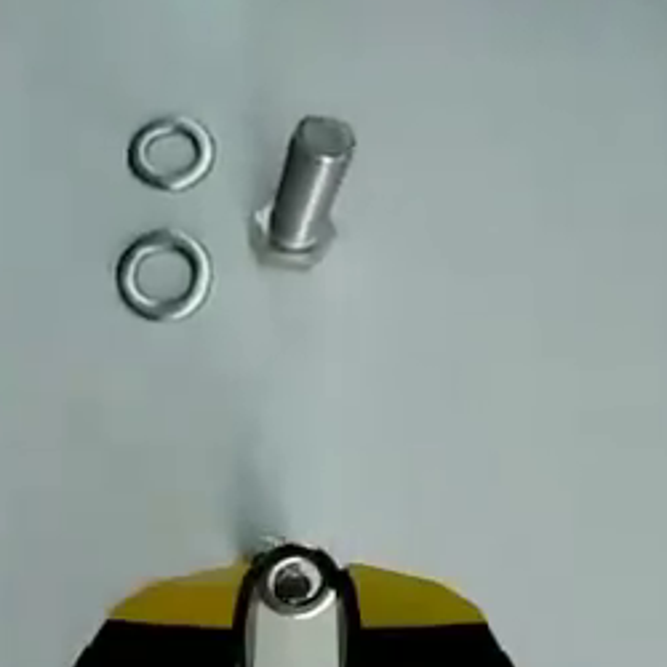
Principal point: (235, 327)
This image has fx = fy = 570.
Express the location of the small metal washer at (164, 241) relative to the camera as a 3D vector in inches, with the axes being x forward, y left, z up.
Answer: (8.4, 1.6, 1.2)
